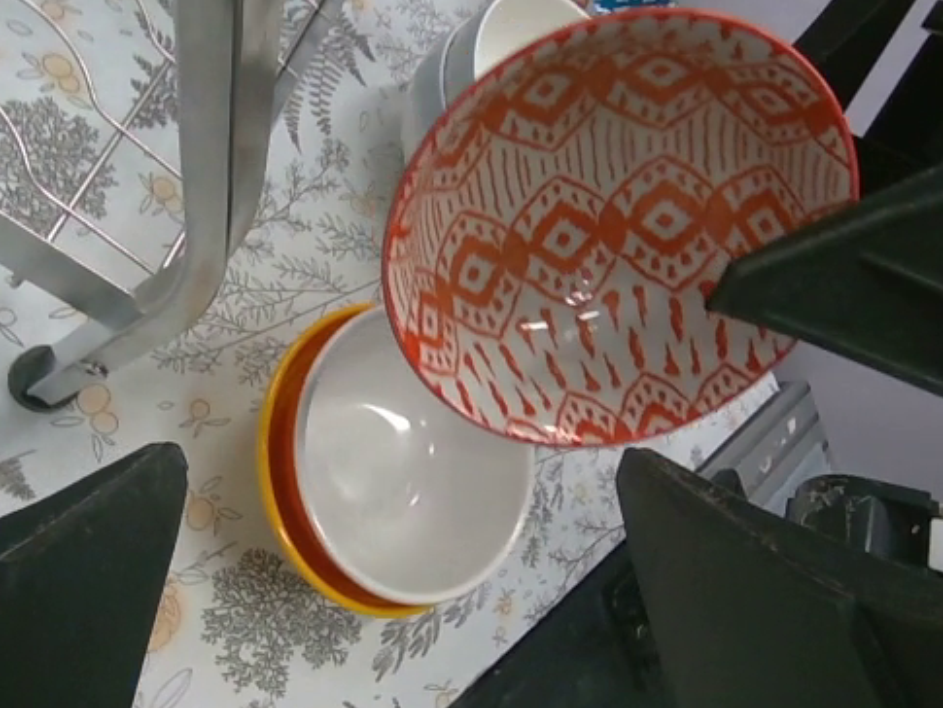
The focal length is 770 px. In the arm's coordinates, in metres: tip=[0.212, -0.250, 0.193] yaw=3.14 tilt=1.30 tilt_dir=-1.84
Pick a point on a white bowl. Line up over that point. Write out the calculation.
White bowl: at (415, 496)
Spot straight below the gripper: (73, 533)
Error right in the image: about 0.137 m
Error up in the image: about 0.025 m
Image right, in the arm's axes = (cos(yaw), sin(yaw)) = (cos(3.14), sin(3.14)) = (-1.000, 0.002)
Image up, in the arm's axes = (-sin(yaw), cos(yaw)) = (-0.002, -1.000)
Move = error right * image right + error up * image up = 0.137 * (-1.000, 0.002) + 0.025 * (-0.002, -1.000) = (-0.137, -0.025) m
Target = tip + move = (0.212, -0.250) + (-0.137, -0.025) = (0.075, -0.275) m
Length of the move = sqrt((-0.137)^2 + (-0.025)^2) = 0.139 m
Lined up to begin with (within 0.02 m)? 0.139 >= 0.02, so no
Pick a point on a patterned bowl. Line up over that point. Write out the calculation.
Patterned bowl: at (574, 209)
Spot straight below the gripper: (73, 533)
Error right in the image: about 0.067 m
Error up in the image: about 0.084 m
Image right, in the arm's axes = (cos(yaw), sin(yaw)) = (cos(3.14), sin(3.14)) = (-1.000, 0.002)
Image up, in the arm's axes = (-sin(yaw), cos(yaw)) = (-0.002, -1.000)
Move = error right * image right + error up * image up = 0.067 * (-1.000, 0.002) + 0.084 * (-0.002, -1.000) = (-0.067, -0.084) m
Target = tip + move = (0.212, -0.250) + (-0.067, -0.084) = (0.145, -0.334) m
Length of the move = sqrt((-0.067)^2 + (-0.084)^2) = 0.107 m
Lined up to begin with (within 0.02 m)? 0.107 >= 0.02, so no
